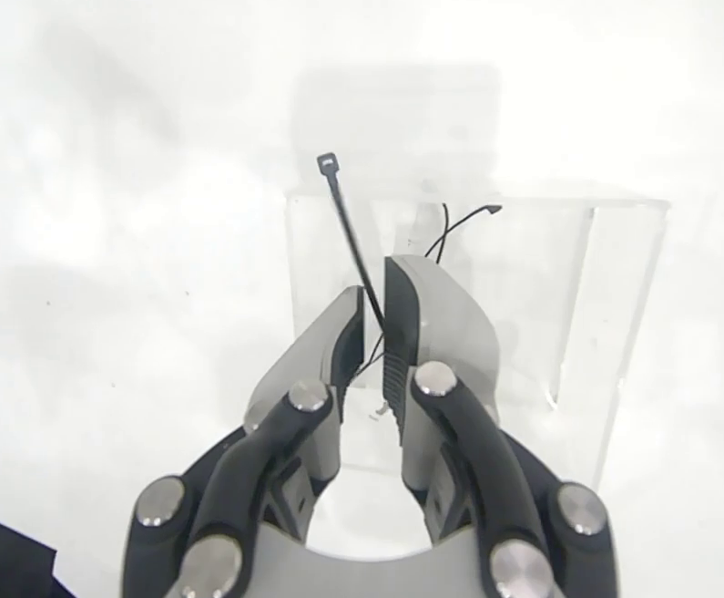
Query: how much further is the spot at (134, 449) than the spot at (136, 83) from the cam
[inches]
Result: 2.9 inches
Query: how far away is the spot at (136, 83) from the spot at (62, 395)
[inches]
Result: 6.5 inches
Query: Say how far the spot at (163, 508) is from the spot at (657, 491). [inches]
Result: 7.0 inches
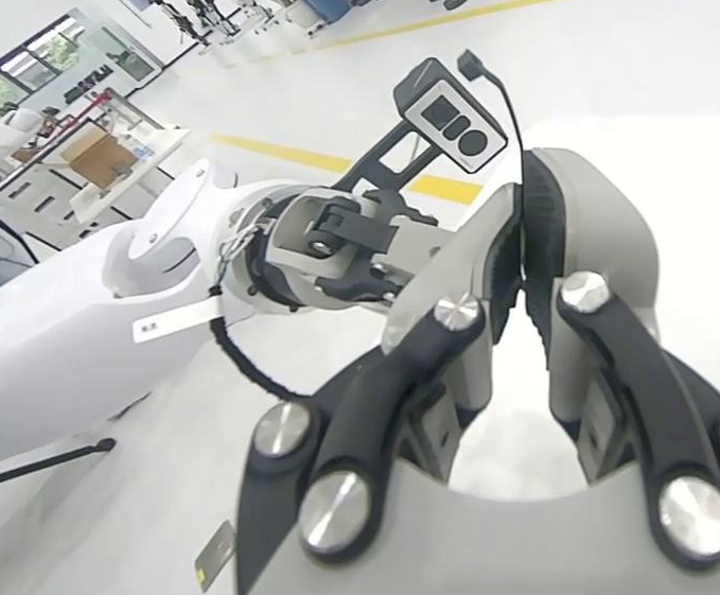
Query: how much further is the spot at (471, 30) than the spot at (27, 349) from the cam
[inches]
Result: 93.3 inches
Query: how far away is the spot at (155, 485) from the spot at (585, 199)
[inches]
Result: 89.9 inches
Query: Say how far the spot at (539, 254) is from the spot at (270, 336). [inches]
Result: 83.9 inches
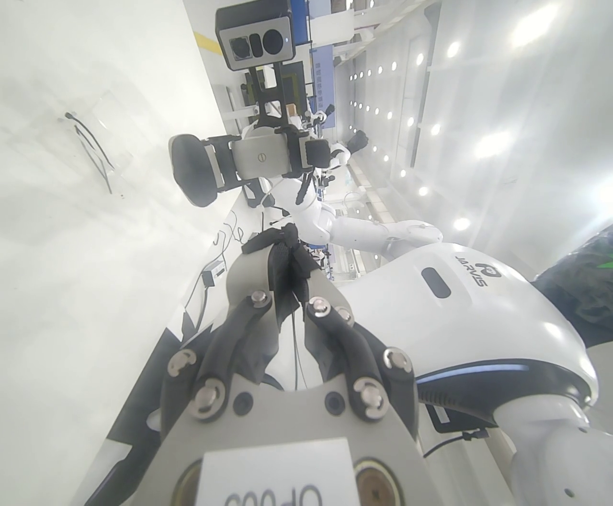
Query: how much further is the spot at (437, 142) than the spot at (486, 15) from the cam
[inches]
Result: 47.5 inches
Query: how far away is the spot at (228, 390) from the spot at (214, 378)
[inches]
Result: 0.2 inches
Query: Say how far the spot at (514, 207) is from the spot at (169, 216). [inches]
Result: 178.2 inches
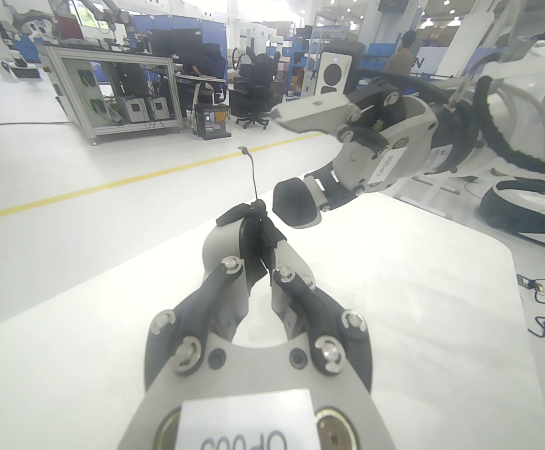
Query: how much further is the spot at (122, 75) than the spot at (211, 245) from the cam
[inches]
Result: 92.2 inches
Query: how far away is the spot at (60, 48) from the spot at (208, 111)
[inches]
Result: 60.4 inches
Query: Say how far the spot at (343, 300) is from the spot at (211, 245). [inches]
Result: 12.6 inches
